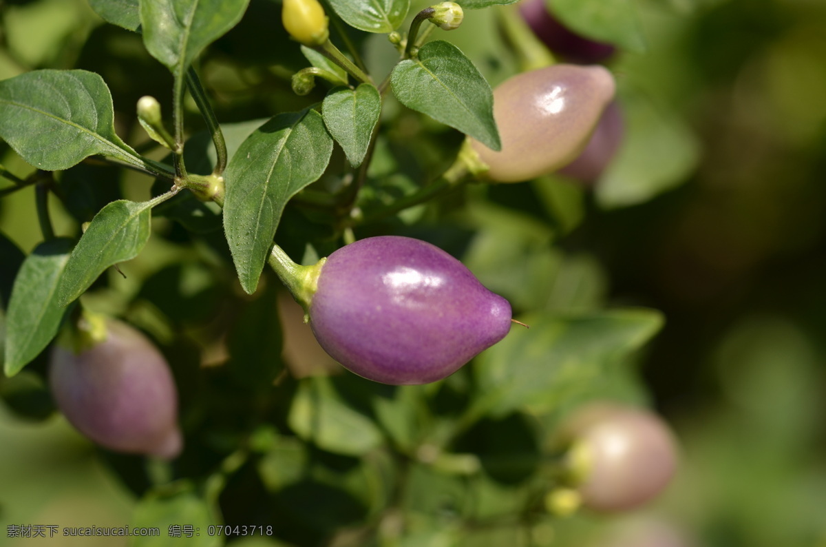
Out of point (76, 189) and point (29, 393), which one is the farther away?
Point (29, 393) is the more distant one.

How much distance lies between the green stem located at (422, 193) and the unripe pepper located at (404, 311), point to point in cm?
Straight line: 2.6 centimeters.

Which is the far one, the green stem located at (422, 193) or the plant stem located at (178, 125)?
The green stem lies farther out.

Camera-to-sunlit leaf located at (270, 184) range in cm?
That's 12.3 centimeters.

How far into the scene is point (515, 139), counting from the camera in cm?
Point (515, 139) sits about 13.8 centimeters away.

